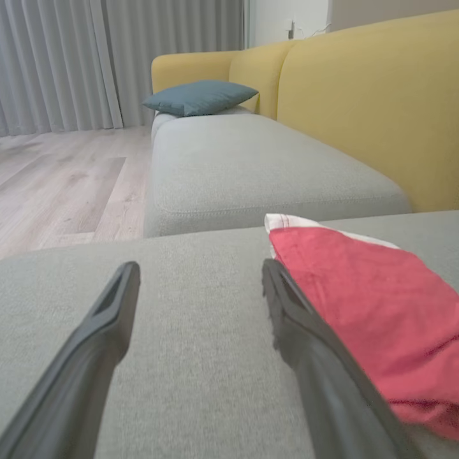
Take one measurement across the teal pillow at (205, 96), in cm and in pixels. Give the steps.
Actual size ≈ 64.4 cm
Opposite edges: (142, 102), (256, 93)
Size in the image = sqrt((256 - 142)^2 + (102 - 93)^2) = 114 px
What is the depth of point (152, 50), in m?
3.21
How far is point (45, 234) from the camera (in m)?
1.27
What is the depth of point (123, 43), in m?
3.15
